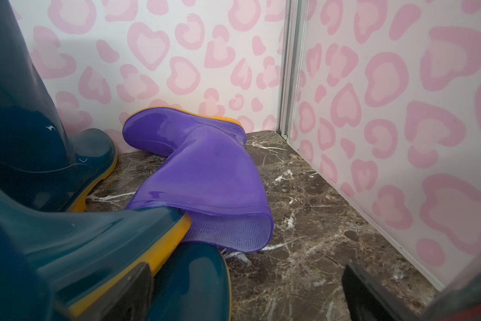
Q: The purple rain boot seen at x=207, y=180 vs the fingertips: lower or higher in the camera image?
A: higher
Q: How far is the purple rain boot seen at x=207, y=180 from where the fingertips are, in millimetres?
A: 147
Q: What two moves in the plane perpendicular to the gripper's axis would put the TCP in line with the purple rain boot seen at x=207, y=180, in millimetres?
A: left 46, then down 35
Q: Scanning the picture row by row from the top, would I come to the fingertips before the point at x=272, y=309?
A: yes
